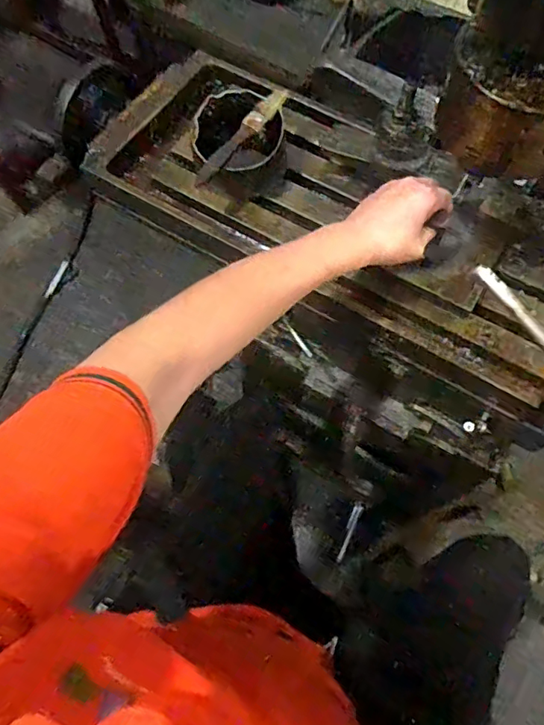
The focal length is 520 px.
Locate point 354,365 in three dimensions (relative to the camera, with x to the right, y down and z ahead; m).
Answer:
(0.107, 0.004, 0.670)

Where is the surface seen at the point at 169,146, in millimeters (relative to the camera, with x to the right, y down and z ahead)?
(-125, -265, 628)

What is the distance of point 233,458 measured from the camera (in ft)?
2.349

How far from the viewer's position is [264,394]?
0.711m

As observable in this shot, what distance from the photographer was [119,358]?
1.075 ft

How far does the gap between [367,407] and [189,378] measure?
1.204ft

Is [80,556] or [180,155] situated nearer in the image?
[80,556]

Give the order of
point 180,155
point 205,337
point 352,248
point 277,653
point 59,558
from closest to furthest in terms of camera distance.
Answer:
point 59,558, point 205,337, point 352,248, point 277,653, point 180,155

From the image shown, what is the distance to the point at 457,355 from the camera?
0.524 m

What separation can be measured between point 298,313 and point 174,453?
0.808 ft

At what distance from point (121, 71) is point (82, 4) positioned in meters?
0.222

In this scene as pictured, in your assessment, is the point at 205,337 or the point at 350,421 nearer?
the point at 205,337

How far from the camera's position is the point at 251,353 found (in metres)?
0.697

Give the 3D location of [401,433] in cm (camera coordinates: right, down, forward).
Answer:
(16.7, 9.2, 66.6)

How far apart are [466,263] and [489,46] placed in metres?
0.202

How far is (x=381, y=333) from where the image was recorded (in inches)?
25.30

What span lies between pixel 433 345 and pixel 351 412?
188mm

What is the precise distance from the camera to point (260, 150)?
0.567 meters

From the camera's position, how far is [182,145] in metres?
0.638

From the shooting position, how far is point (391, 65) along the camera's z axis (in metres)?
0.702

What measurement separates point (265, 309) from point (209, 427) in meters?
0.349

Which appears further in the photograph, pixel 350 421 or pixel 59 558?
pixel 350 421

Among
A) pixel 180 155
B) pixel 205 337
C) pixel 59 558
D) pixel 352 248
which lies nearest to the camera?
pixel 59 558
